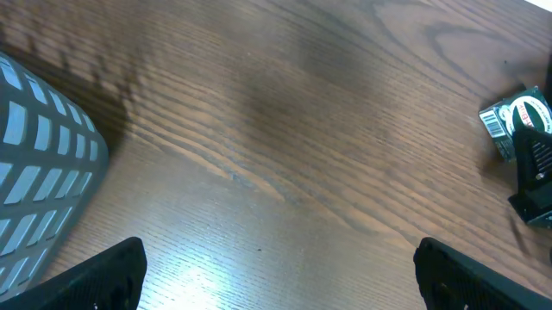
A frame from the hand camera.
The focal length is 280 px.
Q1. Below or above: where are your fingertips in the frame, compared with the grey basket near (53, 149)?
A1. Below.

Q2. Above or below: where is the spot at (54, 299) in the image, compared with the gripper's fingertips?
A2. Below.

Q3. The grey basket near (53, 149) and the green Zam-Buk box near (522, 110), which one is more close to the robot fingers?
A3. The grey basket.

